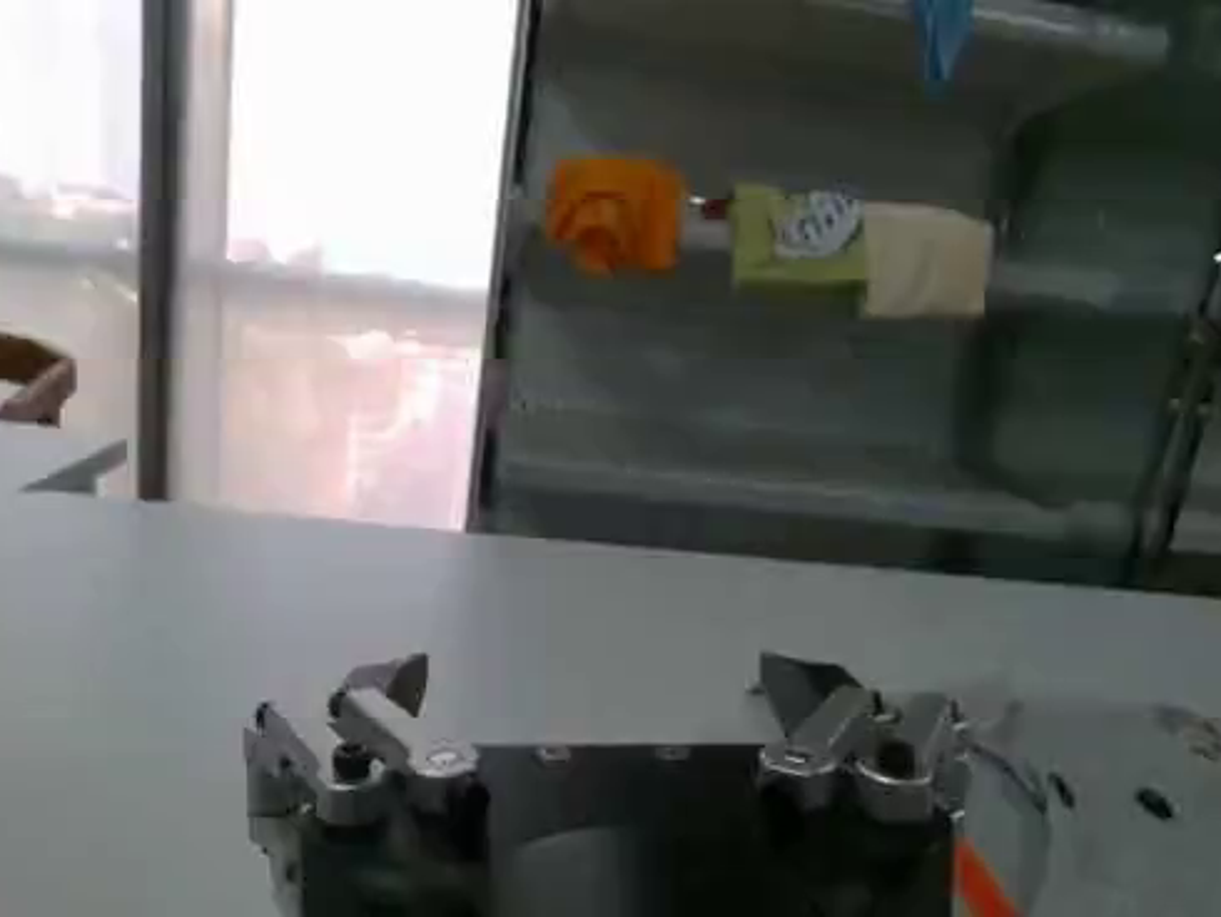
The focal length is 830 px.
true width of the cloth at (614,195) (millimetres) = 181
